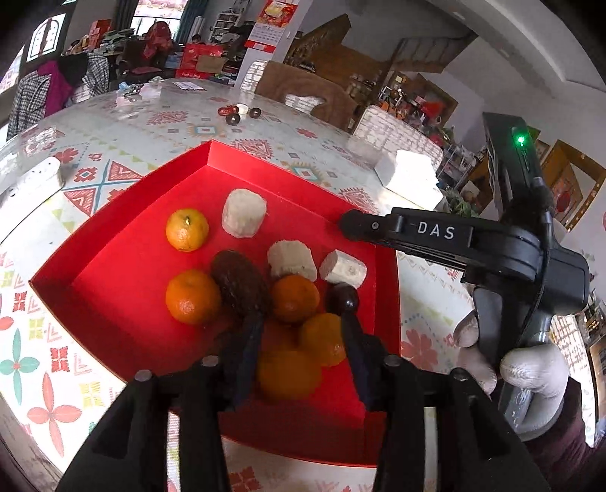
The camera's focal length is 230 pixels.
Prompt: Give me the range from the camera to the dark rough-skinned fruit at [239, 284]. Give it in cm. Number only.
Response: 13.7

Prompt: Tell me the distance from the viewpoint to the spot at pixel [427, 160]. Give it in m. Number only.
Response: 0.434

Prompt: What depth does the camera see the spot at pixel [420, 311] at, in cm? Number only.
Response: 23.2

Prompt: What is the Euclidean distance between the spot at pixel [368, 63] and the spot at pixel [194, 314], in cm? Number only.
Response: 454.9

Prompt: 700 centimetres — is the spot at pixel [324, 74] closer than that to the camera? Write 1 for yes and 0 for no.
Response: 1

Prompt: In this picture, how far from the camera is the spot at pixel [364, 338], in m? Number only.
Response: 0.089

